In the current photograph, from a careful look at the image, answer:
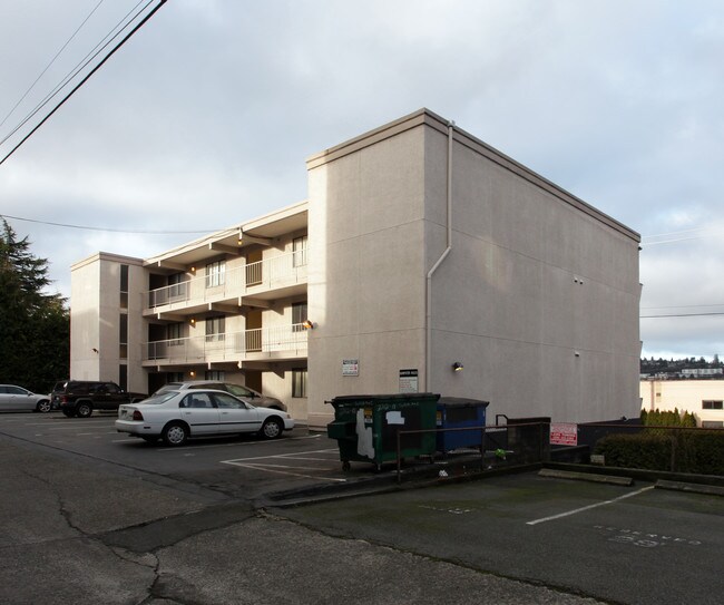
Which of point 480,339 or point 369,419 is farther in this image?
point 480,339

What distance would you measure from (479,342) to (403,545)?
13561 millimetres

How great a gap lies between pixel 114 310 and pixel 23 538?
29.5 m

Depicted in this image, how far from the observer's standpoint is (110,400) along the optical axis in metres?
30.4

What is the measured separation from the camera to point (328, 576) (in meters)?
6.27

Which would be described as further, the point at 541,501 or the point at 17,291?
the point at 17,291

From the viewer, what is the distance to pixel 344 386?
20.4 metres

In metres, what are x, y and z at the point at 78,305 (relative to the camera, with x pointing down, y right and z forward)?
(0.19, -16.35, 37.53)

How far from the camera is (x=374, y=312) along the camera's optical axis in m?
19.6

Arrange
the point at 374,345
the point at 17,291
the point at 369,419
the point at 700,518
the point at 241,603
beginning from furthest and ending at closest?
the point at 17,291 → the point at 374,345 → the point at 369,419 → the point at 700,518 → the point at 241,603

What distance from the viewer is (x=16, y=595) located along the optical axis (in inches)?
228

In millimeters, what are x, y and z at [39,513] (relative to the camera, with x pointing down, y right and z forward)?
(2949, -4518, 9117)

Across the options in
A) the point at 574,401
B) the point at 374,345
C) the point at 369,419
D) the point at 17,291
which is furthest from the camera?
the point at 17,291

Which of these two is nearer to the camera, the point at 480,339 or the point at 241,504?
the point at 241,504

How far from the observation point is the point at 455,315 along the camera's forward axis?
764 inches

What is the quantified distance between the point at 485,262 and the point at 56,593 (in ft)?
55.8

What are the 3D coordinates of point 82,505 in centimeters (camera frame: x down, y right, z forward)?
(299, -411, 959)

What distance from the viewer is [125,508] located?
9.35 m

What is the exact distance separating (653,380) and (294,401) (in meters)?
53.0

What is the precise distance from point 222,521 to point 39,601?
3068mm

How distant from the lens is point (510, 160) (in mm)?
22562

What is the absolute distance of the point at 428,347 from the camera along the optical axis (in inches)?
717

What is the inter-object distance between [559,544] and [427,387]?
35.1 feet
